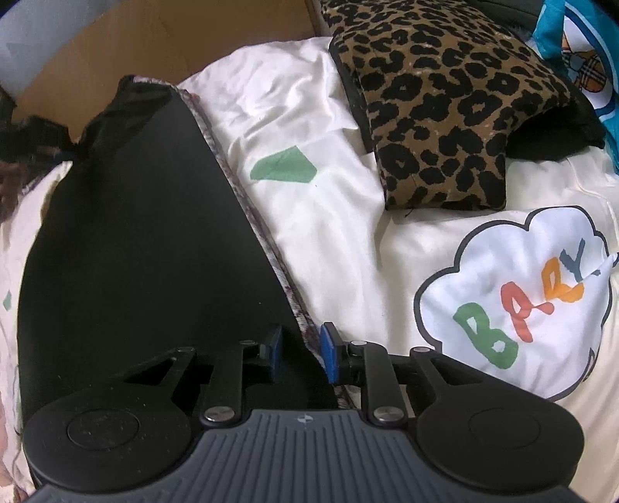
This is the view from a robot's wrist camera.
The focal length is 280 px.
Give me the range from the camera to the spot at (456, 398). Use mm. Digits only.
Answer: 61
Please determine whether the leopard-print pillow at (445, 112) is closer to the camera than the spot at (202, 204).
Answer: yes
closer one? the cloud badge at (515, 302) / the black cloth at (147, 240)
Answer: cloud badge
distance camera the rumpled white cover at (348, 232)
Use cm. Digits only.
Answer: 18
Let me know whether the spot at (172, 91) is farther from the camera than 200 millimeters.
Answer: yes
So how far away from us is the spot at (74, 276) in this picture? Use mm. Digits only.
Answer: 234
